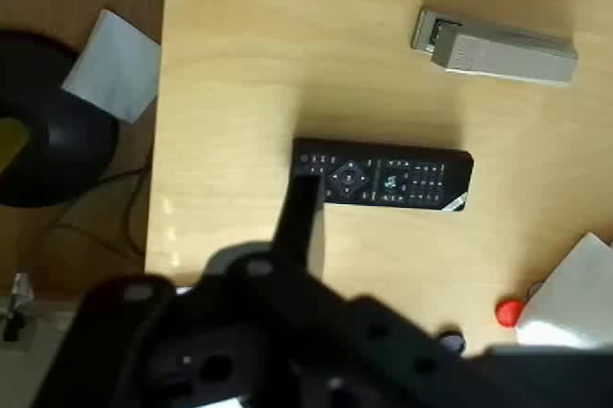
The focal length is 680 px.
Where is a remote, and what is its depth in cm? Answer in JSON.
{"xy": [391, 176], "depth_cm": 58.7}
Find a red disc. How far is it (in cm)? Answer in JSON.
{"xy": [511, 306], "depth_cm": 68.6}
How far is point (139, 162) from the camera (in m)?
1.340
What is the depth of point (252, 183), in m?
0.602
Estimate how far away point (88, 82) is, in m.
1.236
